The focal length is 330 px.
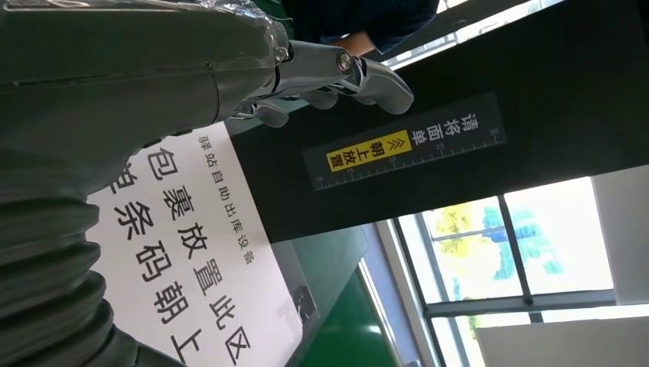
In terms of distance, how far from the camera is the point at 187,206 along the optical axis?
0.294m

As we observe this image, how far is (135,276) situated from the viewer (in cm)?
23.6

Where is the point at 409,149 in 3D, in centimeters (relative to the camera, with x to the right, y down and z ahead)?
(7.5, -2.8, 29.7)

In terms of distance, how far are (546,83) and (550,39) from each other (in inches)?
1.21

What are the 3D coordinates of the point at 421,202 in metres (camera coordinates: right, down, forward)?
(0.089, 0.020, 0.306)

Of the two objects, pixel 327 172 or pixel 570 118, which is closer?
pixel 570 118

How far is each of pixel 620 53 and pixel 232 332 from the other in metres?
0.373

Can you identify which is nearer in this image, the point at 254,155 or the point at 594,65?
the point at 594,65

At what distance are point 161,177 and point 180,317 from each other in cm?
11.6

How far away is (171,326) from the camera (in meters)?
0.251

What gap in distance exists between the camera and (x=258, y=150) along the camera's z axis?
0.359 metres

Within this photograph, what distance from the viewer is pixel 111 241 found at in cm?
22.8

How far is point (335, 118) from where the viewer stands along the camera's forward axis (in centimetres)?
31.6

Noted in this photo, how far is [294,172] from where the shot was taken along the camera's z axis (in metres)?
0.349

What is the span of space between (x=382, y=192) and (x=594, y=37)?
0.194 meters

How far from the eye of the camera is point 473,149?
10.85 inches

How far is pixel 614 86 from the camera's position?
0.749 feet

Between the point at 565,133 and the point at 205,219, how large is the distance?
0.308 m

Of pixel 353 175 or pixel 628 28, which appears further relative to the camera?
pixel 353 175

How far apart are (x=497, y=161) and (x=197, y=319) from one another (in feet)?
0.921

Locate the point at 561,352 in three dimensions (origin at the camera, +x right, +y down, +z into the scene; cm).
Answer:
(112.4, 81.8, 155.3)
